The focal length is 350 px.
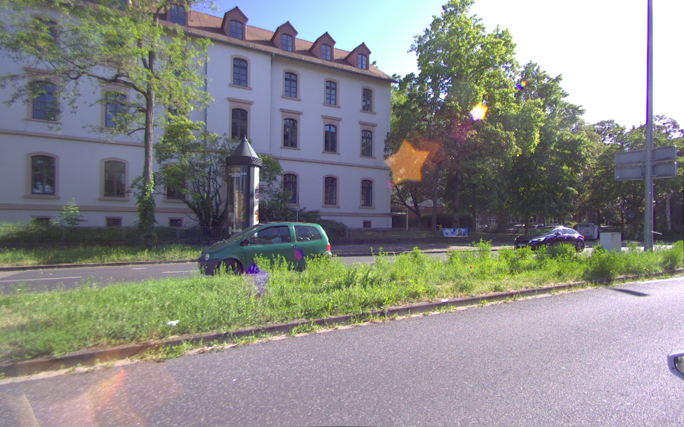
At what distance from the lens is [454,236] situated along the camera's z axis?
87.7 ft

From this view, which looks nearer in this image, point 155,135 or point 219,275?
point 219,275

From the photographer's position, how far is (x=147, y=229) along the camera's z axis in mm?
14417

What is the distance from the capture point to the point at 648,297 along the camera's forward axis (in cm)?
683

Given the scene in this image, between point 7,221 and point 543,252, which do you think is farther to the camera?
point 7,221

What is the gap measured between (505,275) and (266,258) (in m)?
5.29

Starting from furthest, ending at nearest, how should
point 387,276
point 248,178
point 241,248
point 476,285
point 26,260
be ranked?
point 248,178, point 26,260, point 241,248, point 387,276, point 476,285

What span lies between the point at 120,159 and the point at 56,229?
6.30 metres

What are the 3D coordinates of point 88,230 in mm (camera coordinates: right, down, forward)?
(-13190, 731, 18037)

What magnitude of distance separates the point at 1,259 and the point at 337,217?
20.4 m

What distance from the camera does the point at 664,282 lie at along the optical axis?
8451 millimetres

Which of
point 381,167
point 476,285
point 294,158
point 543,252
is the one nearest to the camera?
point 476,285

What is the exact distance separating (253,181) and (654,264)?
49.4 ft

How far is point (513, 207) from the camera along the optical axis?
105ft

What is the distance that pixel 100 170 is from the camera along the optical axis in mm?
21499

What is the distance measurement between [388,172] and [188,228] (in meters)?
14.2

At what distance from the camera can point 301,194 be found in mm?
27521

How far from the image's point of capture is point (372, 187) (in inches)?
1202

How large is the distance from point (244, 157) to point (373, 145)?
54.4ft

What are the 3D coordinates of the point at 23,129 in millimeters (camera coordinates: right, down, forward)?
(-18044, -4662, 19714)

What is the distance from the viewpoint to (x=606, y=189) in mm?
38632

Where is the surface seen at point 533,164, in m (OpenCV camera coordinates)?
(17.10, -4.45, 31.71)

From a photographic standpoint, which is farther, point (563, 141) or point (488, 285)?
point (563, 141)
